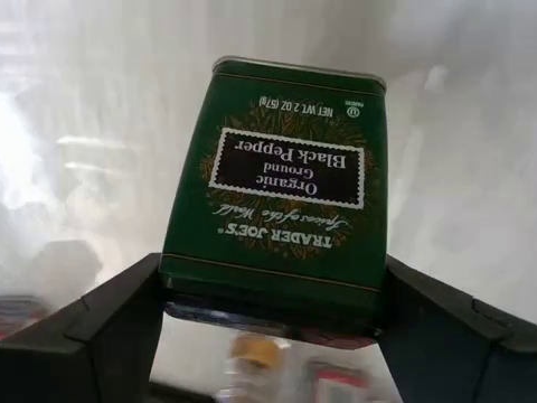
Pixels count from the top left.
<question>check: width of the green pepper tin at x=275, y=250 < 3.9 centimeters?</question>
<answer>no</answer>
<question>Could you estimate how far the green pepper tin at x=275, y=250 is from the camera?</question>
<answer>roughly 8.5 centimeters</answer>
